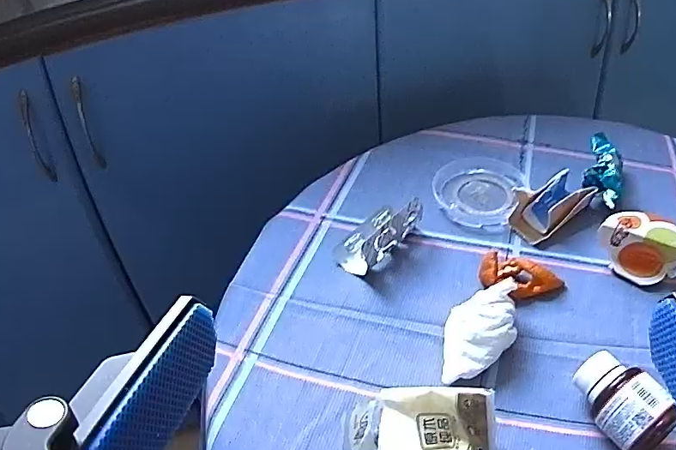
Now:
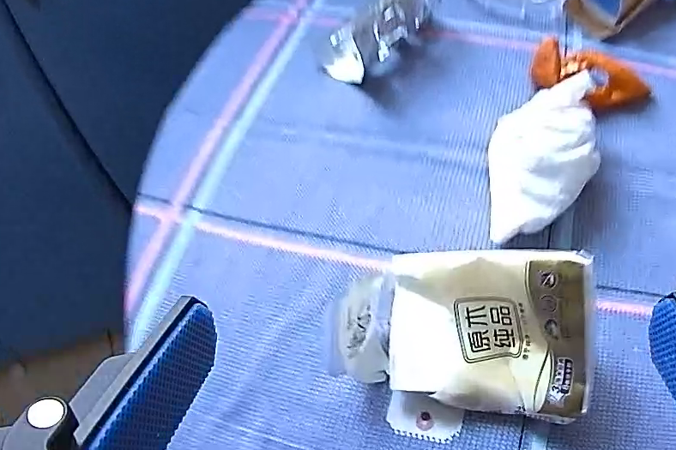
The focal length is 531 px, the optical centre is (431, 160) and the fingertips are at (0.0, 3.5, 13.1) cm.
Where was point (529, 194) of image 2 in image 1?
[467, 355]
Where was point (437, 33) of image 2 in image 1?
[418, 241]
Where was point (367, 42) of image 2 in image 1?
[369, 250]
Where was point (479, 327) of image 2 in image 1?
[431, 430]
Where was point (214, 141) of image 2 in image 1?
[265, 308]
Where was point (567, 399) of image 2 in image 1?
out of view
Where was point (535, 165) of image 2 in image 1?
[472, 338]
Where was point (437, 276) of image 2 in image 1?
[407, 401]
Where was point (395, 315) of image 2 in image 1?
[382, 422]
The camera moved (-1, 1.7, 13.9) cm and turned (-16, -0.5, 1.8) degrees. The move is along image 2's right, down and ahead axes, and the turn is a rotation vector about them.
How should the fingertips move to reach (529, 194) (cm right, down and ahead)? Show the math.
Same point in image 1: (467, 355)
Lens distortion: small
With the camera's turn undone = (467, 355) rotated by (16, 0.5, -1.8) degrees = (473, 198)
Disparity in x = 473 - 529 = -56 px
Pixels from centre = 473 - 431 = 42 px
Depth = (focal length * move right - pixels from centre * move ahead) / disparity = (531 * (-1) - 42 * 13.9) / (-56) = (-531 - 583.8) / (-56) = -1114.8 / (-56) = 19.9 cm
Right of the camera = (x - centre x) * depth / focal length = (529 - 431) * 19.9 / 531 = 3.7 cm
Down from the camera = (y - centre y) * depth / focal length = (194 - 160) * 19.9 / 531 = 1.3 cm
Offset = (right, down, depth) - fingertips = (3.7, 1.3, 19.9) - (0.0, 3.5, 13.1) = (3.7, -2.2, 6.8) cm
Would closing now pinch that exact spot? no
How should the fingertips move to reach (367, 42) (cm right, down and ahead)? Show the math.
Same point in image 1: (369, 250)
Lens distortion: too large to triangulate
Depth by eye ~ 25.6 cm
Right of the camera ~ -3.2 cm
Down from the camera ~ -5.8 cm
Offset = (right, down, depth) - fingertips = (-3.2, -5.8, 25.6) - (0.0, 3.5, 13.1) = (-3.2, -9.3, 12.5) cm
Would closing now pinch that exact spot? no
